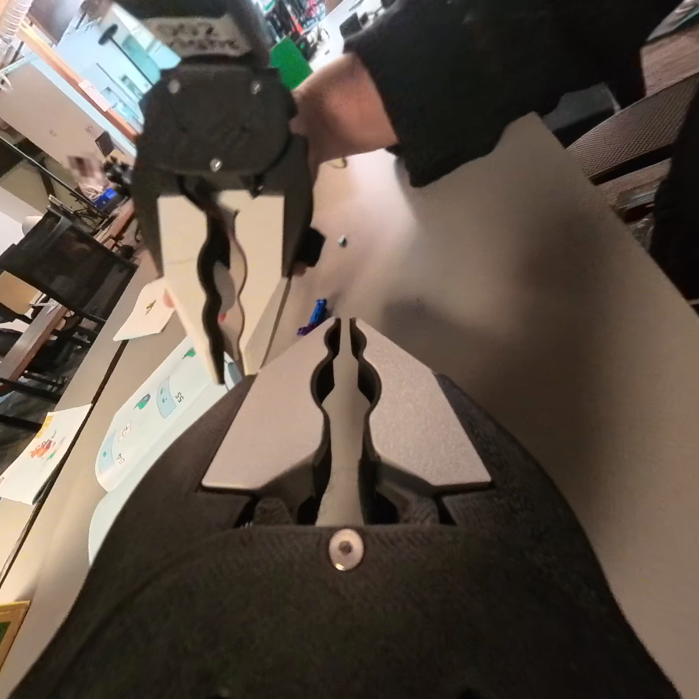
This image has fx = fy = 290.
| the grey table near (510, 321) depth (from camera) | 156 mm |
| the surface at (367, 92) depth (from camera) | 192 mm |
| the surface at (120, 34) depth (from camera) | 4851 mm |
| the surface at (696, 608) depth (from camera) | 85 mm |
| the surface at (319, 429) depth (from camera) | 77 mm |
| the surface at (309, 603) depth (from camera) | 44 mm |
